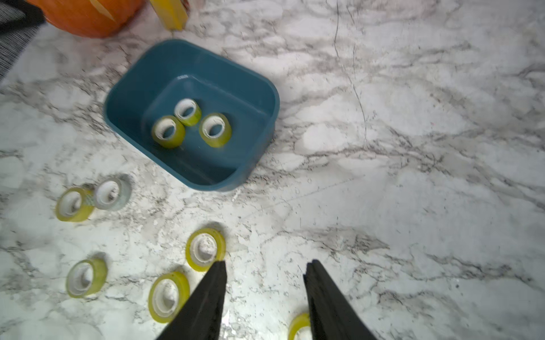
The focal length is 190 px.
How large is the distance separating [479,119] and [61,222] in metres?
0.655

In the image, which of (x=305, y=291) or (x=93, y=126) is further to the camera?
(x=93, y=126)

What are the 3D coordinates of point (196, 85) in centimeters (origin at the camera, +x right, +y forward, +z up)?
(-13.1, 36.0, 14.2)

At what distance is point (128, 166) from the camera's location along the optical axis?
0.326m

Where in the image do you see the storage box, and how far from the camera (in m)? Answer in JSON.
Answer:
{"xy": [126, 97], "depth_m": 0.309}

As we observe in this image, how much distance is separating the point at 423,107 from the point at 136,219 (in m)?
0.468

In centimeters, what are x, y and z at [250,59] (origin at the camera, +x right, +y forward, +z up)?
(-3.1, 37.3, 19.5)

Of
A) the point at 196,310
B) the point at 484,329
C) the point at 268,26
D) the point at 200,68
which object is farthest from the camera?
the point at 268,26

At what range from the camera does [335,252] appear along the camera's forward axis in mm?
241

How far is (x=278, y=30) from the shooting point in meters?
0.391

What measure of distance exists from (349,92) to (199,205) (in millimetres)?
294

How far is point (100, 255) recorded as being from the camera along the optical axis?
0.278 m

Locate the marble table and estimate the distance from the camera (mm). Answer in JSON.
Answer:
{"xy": [412, 176], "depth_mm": 261}

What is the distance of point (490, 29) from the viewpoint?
1.074 ft

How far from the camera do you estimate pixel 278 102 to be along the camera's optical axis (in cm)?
24.6

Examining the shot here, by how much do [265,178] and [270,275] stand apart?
12.0cm

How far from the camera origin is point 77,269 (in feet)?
0.853

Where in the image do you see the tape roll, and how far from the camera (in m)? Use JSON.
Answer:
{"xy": [205, 249], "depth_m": 0.262}

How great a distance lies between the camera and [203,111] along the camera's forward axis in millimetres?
339
